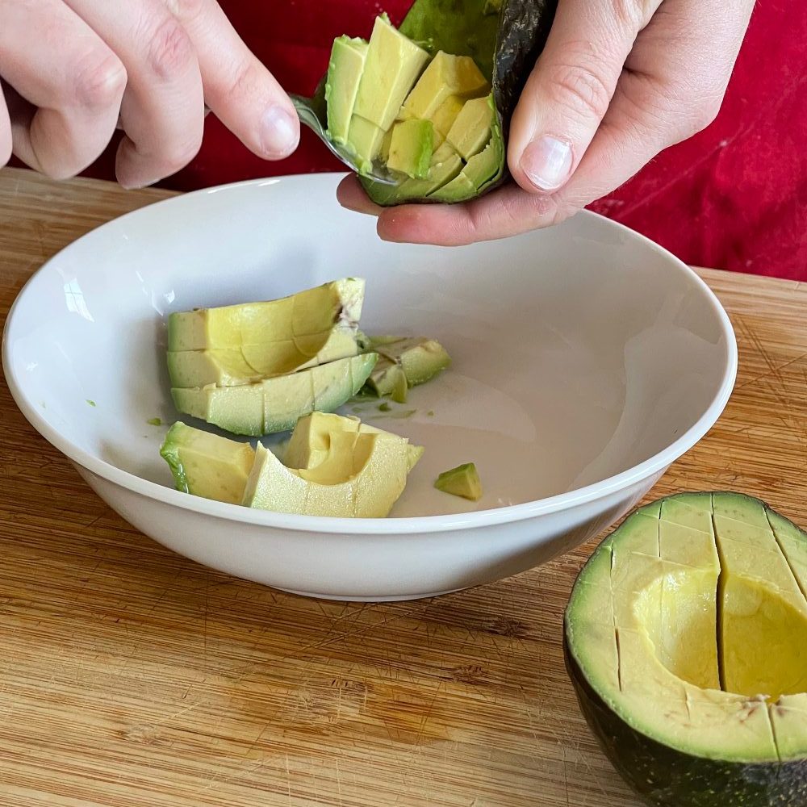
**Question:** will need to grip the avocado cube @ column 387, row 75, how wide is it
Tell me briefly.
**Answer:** It's about 1.3 centimeters across.

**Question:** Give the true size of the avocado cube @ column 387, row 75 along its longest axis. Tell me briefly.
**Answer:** Somewhere around 2.9 centimeters.

